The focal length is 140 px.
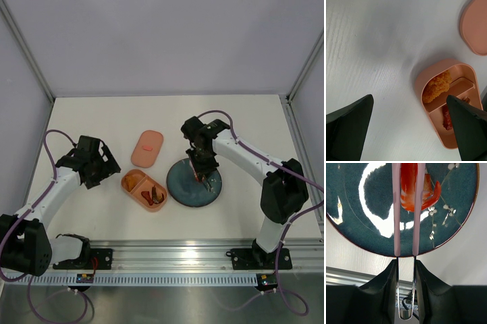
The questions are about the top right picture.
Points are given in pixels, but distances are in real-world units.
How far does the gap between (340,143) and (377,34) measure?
153mm

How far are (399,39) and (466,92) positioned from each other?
167mm

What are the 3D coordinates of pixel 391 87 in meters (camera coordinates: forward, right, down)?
(0.234, -0.026, 0.012)

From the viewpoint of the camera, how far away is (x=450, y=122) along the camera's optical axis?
27.5 centimetres

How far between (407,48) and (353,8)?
0.296 ft

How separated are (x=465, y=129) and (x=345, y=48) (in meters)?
0.179

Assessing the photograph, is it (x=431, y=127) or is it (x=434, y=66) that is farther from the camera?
(x=431, y=127)

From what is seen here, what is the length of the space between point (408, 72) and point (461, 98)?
0.407ft

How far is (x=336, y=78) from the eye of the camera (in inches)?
8.05

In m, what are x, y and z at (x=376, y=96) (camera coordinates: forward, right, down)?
(0.234, -0.050, 0.028)

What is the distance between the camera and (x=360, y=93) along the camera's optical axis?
0.224 m

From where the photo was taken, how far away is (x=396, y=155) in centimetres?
30.2

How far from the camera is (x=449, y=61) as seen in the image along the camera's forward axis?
218mm

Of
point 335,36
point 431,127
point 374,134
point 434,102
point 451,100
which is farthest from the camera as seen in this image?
point 431,127

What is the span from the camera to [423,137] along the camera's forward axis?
30.1 cm

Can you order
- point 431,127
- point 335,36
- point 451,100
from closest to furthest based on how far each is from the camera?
point 451,100 → point 335,36 → point 431,127

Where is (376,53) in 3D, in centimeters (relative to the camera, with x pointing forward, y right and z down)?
(20.6, -4.4, -4.0)

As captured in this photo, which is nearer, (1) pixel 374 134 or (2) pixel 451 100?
(2) pixel 451 100

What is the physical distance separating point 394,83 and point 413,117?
8.9 cm

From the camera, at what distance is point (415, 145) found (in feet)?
1.004

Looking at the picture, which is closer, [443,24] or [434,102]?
[443,24]

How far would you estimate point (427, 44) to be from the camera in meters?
0.220

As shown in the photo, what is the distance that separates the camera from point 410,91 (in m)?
0.246
